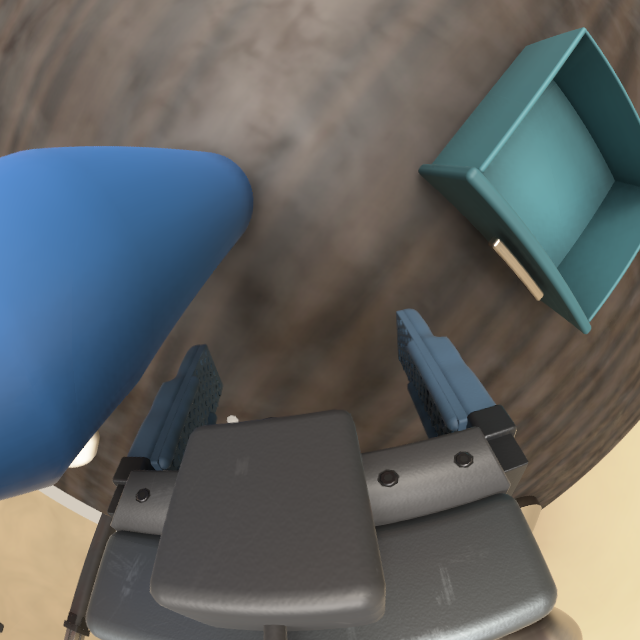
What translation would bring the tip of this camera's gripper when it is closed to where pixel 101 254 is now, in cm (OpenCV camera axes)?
(-2.6, -2.6, -11.7)

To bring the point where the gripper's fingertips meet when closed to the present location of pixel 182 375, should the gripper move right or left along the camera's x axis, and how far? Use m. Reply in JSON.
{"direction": "left", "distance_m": 0.052}

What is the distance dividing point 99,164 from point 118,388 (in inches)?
1.70

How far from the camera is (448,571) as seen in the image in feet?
0.130

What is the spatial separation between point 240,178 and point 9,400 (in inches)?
6.02

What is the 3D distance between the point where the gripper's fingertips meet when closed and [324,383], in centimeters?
9.2

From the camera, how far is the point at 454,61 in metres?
0.137

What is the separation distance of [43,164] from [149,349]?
0.042 meters

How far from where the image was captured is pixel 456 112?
154mm

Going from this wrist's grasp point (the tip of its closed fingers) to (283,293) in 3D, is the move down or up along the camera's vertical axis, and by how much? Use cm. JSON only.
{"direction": "up", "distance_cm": 3.3}

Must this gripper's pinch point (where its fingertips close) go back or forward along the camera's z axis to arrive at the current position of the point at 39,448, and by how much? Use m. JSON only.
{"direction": "back", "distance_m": 0.130}

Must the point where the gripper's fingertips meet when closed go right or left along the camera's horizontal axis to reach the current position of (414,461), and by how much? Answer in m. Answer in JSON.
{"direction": "right", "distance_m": 0.029}

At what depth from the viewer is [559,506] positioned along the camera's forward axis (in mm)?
499

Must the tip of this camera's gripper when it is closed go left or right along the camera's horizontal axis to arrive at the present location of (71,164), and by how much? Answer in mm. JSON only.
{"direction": "left", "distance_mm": 36}

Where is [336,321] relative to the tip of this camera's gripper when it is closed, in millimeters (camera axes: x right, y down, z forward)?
(19, -15, 60)

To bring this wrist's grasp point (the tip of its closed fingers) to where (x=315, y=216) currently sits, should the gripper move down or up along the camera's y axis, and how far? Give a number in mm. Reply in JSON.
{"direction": "up", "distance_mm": 78}

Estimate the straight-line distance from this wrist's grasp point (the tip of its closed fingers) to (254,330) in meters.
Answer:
0.071

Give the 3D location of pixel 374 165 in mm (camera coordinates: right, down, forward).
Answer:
(32, -91, 170)

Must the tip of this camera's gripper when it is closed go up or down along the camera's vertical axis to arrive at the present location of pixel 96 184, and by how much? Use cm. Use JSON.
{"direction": "up", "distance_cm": 3.9}

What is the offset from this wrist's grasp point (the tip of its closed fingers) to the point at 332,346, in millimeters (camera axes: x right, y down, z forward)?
(17, 3, 70)
